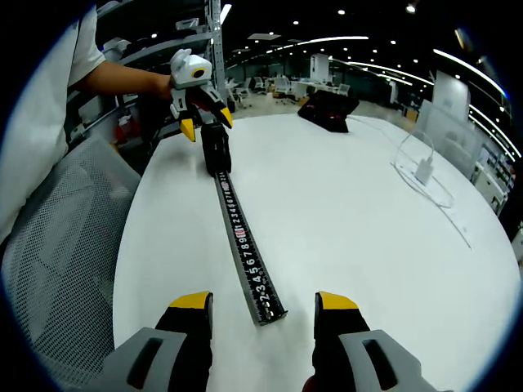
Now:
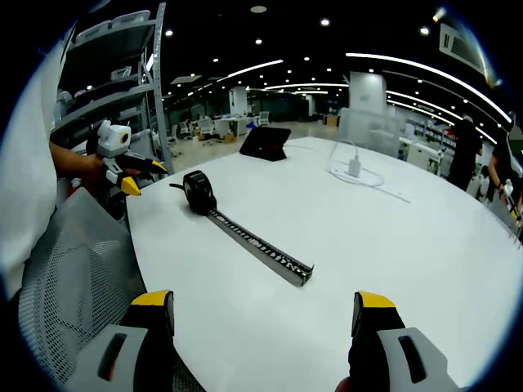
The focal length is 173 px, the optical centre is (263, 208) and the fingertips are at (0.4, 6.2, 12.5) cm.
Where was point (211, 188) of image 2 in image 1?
[227, 144]
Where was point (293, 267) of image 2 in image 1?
[264, 295]
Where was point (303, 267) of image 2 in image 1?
[275, 303]
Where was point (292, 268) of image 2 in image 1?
[262, 296]
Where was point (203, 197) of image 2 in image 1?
[216, 154]
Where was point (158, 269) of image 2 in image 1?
[139, 229]
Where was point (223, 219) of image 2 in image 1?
[227, 187]
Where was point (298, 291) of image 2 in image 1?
[253, 329]
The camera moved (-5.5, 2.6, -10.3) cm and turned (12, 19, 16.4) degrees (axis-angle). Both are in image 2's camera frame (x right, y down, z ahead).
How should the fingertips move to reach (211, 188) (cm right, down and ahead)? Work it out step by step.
In image 1: (227, 144)
Lens distortion: small
Corrected for the turn = (227, 144) rotated by (-12, -19, -16.4) degrees = (150, 199)
Disparity in x = 150 − 211 = -61 px
Pixels from centre = 150 − 263 = -113 px
Depth = (focal length × move right − pixels from centre × move ahead) / disparity = (173 × (-5.5) − (-113) × (-10.3)) / (-61) = (-951.5 − 1163.9) / (-61) = -2115.4 / (-61) = 34.7 cm
Right of the camera ≈ -10.9 cm
Down from the camera ≈ -4.1 cm
From the fingertips = (right, down, depth) − fingertips = (-10.9, -4.1, 34.7) − (0.4, 6.2, 12.5) = (-11.3, -10.3, 22.2) cm
Between the fingers? no
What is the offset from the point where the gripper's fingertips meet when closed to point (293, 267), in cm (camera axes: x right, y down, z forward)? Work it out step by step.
In image 1: (264, 295)
Lens distortion: small
Corrected for the turn = (264, 295) rotated by (-12, -19, -16.4) degrees = (237, 354)
Disparity in y = 354 − 267 = 87 px
Pixels from centre = 354 − 208 = 146 px
Depth = (focal length × move down − pixels from centre × move ahead) / disparity = (173 × 2.6 − 146 × (-10.3)) / 87 = (449.8 − (-1503.8)) / 87 = 1953.6 / 87 = 22.5 cm
Right of the camera ≈ 4.1 cm
Down from the camera ≈ 8.1 cm
From the fingertips = (right, down, depth) − fingertips = (4.1, 8.1, 22.5) − (0.4, 6.2, 12.5) = (3.7, 1.9, 10.0) cm
Between the fingers? no
